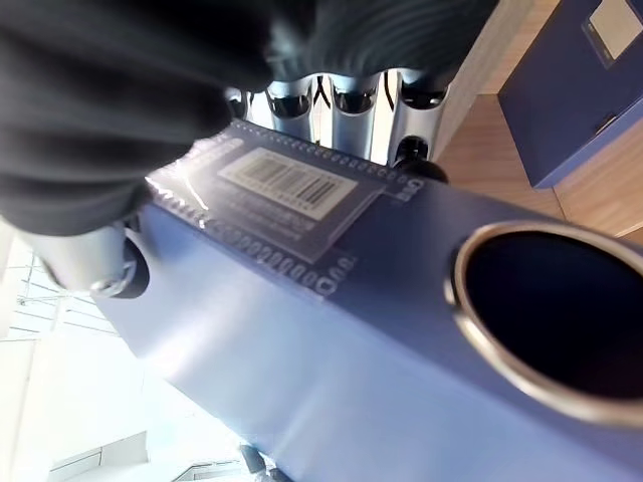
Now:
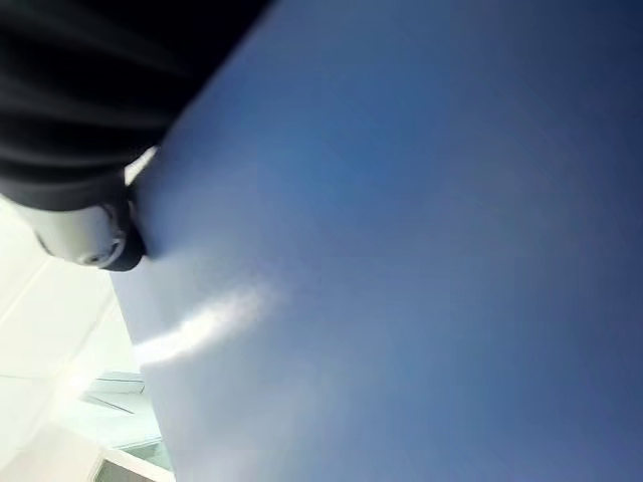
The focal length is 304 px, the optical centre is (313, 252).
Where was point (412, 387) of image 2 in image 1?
out of view
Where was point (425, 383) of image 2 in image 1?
out of view
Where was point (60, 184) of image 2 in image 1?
on the gripper
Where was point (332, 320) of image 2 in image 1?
out of view
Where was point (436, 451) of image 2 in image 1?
out of view
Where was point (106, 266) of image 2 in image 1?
on the gripper
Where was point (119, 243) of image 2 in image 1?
on the gripper
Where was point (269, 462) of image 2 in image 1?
out of view
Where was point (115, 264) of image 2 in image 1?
on the gripper
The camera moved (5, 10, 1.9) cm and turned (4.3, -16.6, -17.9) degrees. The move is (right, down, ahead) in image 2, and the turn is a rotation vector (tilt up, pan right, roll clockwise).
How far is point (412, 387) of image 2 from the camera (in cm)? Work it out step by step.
Match in image 1: out of view, so can't triangulate
Depth ≈ 6.5 cm
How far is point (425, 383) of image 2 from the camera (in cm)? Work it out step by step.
Match in image 1: out of view, so can't triangulate
Depth ≈ 6.3 cm
